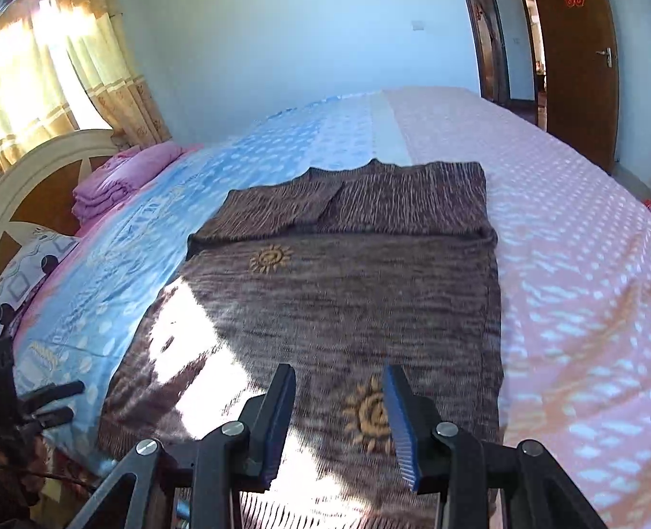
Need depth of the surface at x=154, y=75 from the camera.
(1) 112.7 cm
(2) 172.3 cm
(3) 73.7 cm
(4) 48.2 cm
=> 2
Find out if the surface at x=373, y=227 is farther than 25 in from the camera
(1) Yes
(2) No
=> 2
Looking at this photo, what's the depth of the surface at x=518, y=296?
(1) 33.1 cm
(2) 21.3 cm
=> 2
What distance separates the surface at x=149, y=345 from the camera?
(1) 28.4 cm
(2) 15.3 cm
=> 1
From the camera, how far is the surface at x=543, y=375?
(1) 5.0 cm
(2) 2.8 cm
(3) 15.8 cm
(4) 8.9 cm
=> 3
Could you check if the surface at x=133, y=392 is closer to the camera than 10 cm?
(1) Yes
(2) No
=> 2
